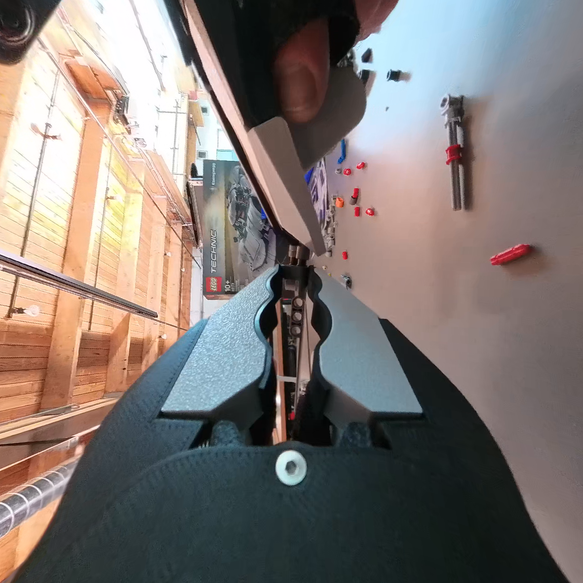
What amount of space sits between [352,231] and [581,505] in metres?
0.259

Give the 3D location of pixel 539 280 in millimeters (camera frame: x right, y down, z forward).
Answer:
(98, -4, 98)

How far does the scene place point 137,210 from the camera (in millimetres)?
4972

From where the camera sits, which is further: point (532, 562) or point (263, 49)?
point (263, 49)

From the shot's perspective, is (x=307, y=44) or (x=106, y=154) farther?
(x=106, y=154)

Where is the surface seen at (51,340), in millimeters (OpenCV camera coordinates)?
(-2950, 609, 3122)

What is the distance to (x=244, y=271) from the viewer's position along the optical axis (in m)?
0.678

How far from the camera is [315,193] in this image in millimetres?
477

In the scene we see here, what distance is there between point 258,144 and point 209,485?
0.344 ft

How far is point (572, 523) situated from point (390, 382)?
9.5cm

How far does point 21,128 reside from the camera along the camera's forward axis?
9.295ft

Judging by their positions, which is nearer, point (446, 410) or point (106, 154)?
point (446, 410)

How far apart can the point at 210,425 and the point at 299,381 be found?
0.642m

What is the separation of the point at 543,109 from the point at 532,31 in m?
0.033

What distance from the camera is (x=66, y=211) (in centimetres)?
346.5

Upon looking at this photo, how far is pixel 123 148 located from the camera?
4.726 metres

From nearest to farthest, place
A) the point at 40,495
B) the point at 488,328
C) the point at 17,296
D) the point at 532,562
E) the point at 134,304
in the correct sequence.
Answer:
the point at 532,562, the point at 488,328, the point at 40,495, the point at 17,296, the point at 134,304

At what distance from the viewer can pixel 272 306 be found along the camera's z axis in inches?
4.15

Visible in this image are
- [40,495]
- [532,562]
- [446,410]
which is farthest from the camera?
[40,495]

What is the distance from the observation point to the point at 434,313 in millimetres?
157

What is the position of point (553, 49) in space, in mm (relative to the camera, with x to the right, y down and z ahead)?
(97, -89, 92)

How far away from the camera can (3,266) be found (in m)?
2.136
